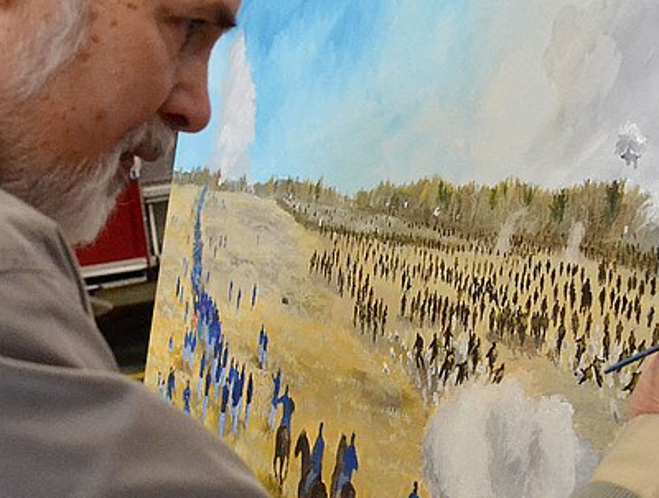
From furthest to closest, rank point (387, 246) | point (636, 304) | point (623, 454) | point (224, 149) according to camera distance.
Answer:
point (224, 149)
point (387, 246)
point (636, 304)
point (623, 454)

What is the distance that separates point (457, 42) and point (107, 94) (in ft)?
1.67

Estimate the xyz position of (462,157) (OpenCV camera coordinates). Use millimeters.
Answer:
(157, -108, 1211)

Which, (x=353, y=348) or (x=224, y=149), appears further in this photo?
(x=224, y=149)

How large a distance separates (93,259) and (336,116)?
340 cm

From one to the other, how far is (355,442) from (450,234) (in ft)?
1.06

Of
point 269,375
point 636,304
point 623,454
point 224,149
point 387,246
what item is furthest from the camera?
point 224,149

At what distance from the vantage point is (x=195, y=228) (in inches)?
76.2

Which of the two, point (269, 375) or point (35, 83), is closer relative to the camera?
point (35, 83)

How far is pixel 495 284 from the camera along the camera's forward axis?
115 cm

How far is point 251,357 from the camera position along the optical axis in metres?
1.65

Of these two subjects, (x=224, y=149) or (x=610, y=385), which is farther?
(x=224, y=149)

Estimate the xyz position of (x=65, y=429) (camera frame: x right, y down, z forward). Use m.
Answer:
(-0.16, 0.11, 0.62)

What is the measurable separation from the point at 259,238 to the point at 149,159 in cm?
68

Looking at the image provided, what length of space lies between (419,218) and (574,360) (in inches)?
13.2

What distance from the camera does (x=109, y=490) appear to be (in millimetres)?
627

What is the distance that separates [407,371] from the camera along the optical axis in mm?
1273

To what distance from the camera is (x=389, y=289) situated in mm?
1331

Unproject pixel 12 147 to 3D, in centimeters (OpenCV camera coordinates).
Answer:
(-26, -9, 89)

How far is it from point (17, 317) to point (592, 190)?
60 centimetres

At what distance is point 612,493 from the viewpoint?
776 mm

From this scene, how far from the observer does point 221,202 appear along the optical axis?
185 cm

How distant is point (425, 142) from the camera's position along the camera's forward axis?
4.22 ft
